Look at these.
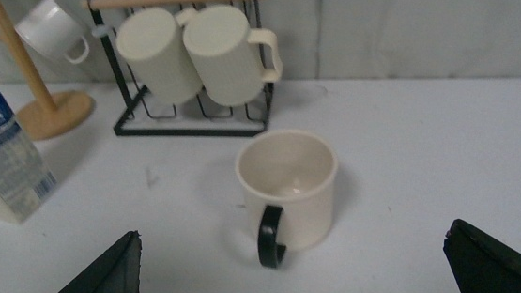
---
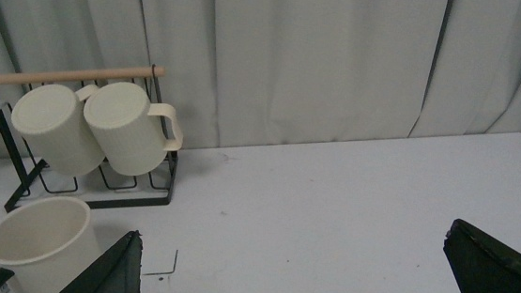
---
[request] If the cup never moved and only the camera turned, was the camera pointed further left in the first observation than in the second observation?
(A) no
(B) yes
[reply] (B)
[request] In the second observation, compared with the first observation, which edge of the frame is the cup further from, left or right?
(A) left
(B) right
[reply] (B)
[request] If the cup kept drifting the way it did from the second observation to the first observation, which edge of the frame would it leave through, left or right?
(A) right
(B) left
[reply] (A)
